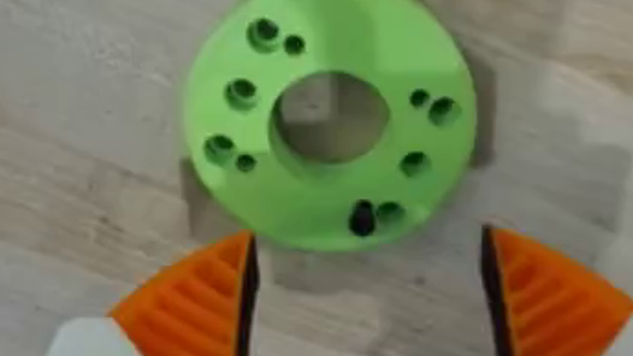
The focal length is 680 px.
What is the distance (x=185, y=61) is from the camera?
0.713 ft

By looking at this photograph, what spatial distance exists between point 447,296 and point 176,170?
0.363 ft

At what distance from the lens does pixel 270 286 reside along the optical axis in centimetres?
25.4

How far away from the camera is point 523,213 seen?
0.780 feet

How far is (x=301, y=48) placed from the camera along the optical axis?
0.648 feet

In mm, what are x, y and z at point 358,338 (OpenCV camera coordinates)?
(17, 64, 264)

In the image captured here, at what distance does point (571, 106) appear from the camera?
220 millimetres

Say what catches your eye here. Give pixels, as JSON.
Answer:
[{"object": "bright green ring-shaped disc", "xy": [327, 107]}]

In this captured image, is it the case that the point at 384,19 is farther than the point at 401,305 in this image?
No

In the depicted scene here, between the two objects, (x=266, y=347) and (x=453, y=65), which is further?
(x=266, y=347)

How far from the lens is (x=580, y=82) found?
8.54 inches

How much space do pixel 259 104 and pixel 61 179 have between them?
8.2 cm

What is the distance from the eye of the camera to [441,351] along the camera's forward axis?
266 mm

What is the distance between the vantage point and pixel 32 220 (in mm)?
243

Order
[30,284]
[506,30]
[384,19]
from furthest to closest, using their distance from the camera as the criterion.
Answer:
[30,284]
[506,30]
[384,19]

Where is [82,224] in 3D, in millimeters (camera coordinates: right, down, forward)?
(-82, 17, 244)

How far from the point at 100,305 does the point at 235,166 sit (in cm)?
9.1

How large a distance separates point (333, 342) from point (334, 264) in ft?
0.120
